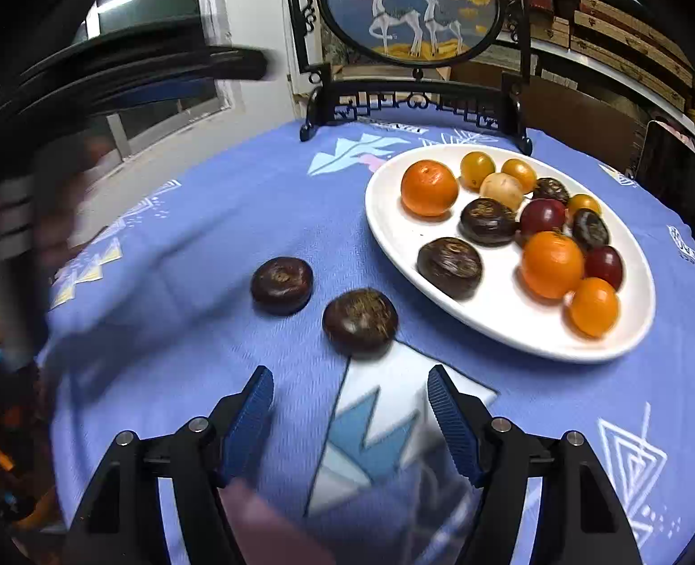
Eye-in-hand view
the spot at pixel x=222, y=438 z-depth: 6.9 cm
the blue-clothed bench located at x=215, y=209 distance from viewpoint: 28.0 cm
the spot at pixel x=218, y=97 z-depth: 102.1 cm
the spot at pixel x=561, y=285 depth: 13.0 cm
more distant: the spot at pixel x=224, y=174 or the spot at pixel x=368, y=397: The spot at pixel x=224, y=174
